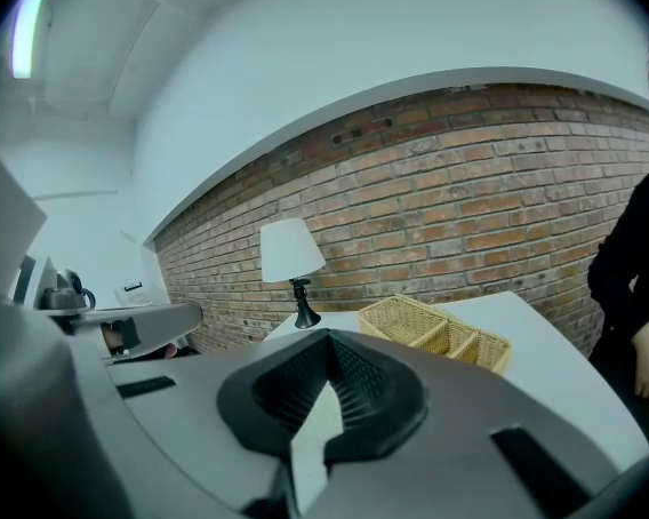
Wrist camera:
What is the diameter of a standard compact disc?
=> A standard compact disc is 12 centimetres in diameter.
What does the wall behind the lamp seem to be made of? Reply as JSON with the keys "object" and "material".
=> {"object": "wall behind the lamp", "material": "brick"}
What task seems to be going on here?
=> The gripper is being held near the table with the lamp and basket, but it isn't clear which task is under way.
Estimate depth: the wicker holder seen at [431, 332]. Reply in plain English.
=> About 27.4 centimetres from the camera.
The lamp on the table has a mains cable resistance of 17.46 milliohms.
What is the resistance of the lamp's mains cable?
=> The lamp's mains cable has a resistance of 17.46 milliohms.
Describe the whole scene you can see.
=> You are looking across a white table that holds a lamp with a pale shade and a dark base, next to a divided woven basket. Behind it is a reddish-brown brick wall with white wall above, and a person in dark clothes is partly visible at the right edge. A kettle sits on a surface off to the left, and your gripper fills the foreground.
